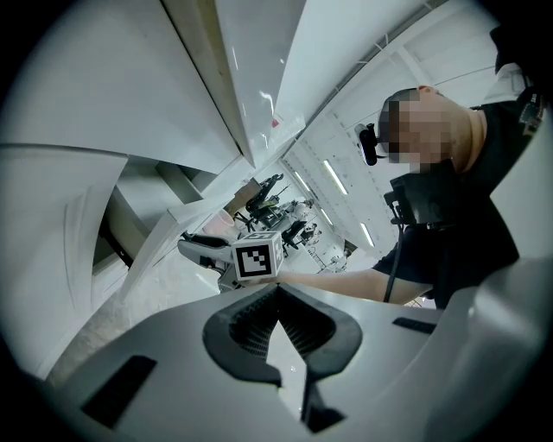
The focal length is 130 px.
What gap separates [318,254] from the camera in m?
5.976

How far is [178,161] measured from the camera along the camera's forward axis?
0.515ft

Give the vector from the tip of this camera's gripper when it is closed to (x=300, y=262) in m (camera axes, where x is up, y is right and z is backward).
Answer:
(-1.192, 0.703, -3.775)

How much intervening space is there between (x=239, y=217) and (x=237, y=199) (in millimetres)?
598

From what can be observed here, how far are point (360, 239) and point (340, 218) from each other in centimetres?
149.7

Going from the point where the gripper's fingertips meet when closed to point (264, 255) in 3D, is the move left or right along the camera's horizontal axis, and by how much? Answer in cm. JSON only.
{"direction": "left", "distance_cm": 2.7}

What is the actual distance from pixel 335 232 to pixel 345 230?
0.512 metres

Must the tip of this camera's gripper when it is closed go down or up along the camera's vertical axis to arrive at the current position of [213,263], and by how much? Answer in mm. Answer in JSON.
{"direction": "down", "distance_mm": 27}

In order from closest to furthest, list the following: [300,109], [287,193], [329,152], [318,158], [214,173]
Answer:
[214,173]
[300,109]
[329,152]
[318,158]
[287,193]

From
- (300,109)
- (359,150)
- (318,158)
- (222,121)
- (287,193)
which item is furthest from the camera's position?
(287,193)

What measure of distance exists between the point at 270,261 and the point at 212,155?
0.233m

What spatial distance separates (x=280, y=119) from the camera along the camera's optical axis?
80.8 centimetres

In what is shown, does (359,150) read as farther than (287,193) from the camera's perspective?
No

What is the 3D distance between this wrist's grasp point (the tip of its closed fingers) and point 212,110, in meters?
0.209

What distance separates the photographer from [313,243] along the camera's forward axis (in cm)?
572.8

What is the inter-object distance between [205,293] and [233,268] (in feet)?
2.722

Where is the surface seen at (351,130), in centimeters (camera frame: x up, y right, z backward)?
(192.4, 157.0, -223.7)

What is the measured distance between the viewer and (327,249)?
6.176m

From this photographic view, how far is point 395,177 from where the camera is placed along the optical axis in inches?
81.66

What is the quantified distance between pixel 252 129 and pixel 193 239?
24.2cm

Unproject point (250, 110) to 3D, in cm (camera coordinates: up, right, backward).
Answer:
(11.5, -2.8, -11.1)

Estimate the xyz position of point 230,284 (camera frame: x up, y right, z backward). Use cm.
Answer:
(-11.9, -8.8, -22.5)

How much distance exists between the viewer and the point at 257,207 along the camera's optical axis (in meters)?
2.261

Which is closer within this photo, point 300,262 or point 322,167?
point 300,262

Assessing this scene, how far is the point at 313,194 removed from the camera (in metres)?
6.455

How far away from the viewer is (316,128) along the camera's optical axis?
10.041ft

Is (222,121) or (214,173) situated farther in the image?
(214,173)
